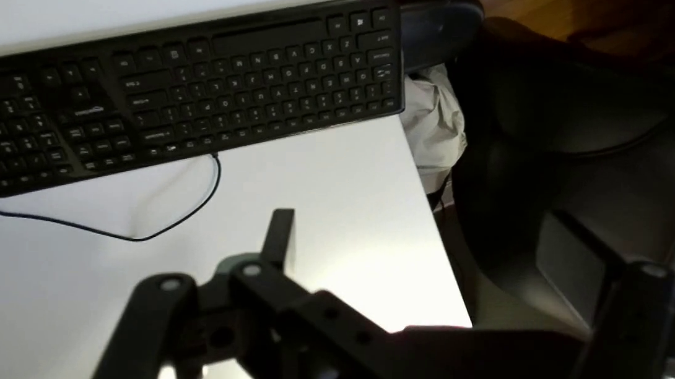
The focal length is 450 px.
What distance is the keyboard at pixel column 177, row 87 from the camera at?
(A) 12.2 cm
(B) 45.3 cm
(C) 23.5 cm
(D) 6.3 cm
(B) 45.3 cm
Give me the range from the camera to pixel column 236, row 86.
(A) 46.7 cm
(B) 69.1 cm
(A) 46.7 cm
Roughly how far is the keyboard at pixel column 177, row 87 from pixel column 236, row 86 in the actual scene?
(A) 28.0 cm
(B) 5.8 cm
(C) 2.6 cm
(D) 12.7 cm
(B) 5.8 cm
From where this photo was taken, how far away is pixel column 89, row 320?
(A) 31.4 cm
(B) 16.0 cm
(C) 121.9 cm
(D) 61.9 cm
(D) 61.9 cm
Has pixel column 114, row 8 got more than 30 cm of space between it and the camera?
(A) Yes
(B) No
(A) Yes
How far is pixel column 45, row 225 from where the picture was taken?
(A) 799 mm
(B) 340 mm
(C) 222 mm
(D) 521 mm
(D) 521 mm
